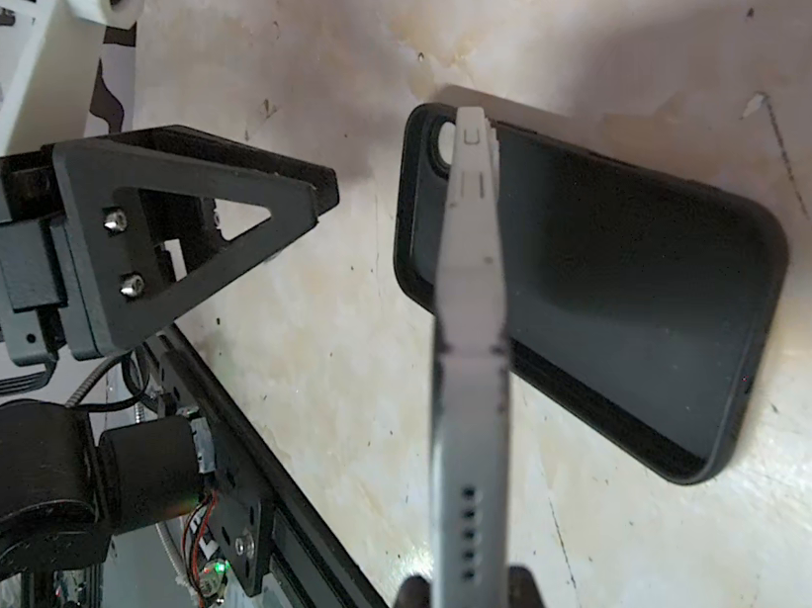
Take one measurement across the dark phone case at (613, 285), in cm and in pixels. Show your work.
Physical size ≈ 7.5 cm
Opposite edges: (574, 413), (649, 171)
Apparent size = √((649 − 574)² + (413 − 171)²) = 253 px
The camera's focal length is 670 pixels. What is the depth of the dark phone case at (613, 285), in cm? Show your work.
Distance = focal length × physical size ÷ apparent size = 670 × 7.5 ÷ 253 = 19.9 cm
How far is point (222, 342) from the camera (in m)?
0.453
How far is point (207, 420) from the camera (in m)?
0.447
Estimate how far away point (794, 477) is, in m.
0.161
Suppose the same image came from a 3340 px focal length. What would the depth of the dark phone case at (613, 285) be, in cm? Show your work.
Distance = focal length × physical size ÷ apparent size = 3340 × 7.5 ÷ 253 = 99.0 cm
